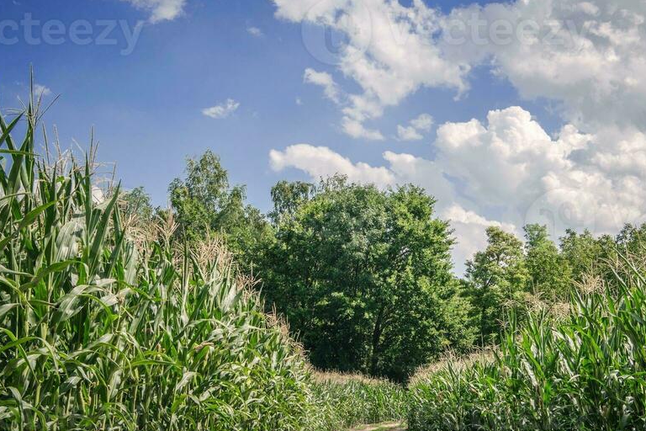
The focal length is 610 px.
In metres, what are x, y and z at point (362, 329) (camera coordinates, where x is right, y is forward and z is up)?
(3.05, 44.64, -8.56)

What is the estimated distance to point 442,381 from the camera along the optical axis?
15.7 meters

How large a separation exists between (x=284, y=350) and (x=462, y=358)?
436 inches

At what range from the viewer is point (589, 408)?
7.13 metres

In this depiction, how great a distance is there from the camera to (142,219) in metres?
8.12

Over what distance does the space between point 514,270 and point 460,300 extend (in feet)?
36.0

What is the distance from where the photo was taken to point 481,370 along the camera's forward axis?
13.1 metres

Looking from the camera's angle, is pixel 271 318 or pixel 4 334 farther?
pixel 271 318

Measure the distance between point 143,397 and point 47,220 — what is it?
2.27 meters

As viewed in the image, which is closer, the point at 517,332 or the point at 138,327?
the point at 138,327

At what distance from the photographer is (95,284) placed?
496 centimetres

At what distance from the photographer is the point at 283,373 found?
37.1ft

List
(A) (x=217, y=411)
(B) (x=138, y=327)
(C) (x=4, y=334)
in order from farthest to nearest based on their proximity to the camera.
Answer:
(A) (x=217, y=411), (B) (x=138, y=327), (C) (x=4, y=334)

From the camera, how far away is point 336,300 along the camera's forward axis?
1743 inches

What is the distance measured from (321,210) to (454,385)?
34.9 m

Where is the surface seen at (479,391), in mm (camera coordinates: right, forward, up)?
(3261, 12097, -3676)

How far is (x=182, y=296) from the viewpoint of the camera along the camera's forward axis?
742 cm

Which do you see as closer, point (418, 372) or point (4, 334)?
point (4, 334)

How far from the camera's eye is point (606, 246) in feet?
26.9

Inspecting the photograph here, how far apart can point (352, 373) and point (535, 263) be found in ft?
77.3

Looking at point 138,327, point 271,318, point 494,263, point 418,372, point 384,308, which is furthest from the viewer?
point 494,263

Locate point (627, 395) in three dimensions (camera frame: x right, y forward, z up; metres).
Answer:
(3.41, 6.33, -2.02)

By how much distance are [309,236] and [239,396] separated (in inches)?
1482
